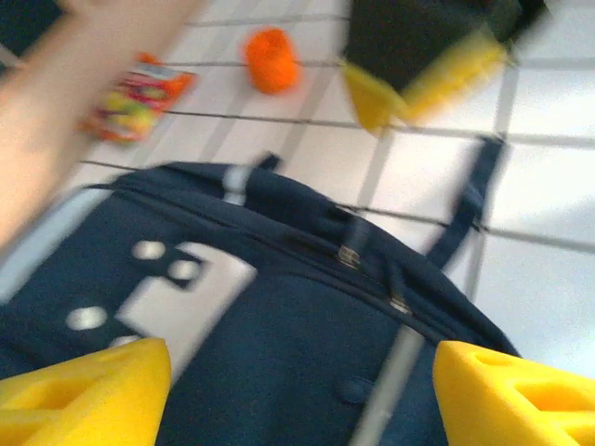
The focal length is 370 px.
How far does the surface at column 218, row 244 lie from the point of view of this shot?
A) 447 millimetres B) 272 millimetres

B

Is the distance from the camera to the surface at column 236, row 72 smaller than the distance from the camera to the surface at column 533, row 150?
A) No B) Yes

A

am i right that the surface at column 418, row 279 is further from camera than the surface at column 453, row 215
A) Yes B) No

B

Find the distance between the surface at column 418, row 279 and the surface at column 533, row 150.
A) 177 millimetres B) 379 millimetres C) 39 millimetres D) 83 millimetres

A

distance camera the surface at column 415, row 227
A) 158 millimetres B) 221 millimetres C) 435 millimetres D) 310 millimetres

D

